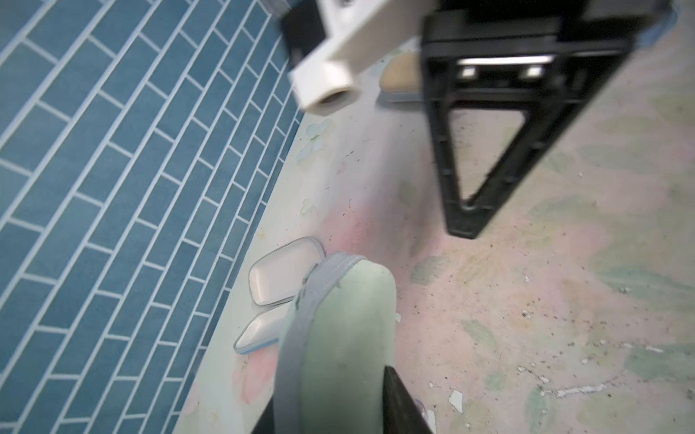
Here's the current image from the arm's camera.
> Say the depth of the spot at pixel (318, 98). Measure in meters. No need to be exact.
Looks like 0.12 meters.
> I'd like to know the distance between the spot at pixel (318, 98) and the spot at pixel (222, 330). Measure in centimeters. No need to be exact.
Best guess: 52 centimeters.
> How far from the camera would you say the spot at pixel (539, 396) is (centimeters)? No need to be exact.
I'd estimate 20 centimeters.
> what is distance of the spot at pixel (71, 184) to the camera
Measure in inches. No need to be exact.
It's 15 inches away.
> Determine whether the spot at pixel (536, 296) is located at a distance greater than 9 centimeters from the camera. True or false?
True
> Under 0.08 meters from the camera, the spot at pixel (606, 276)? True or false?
False
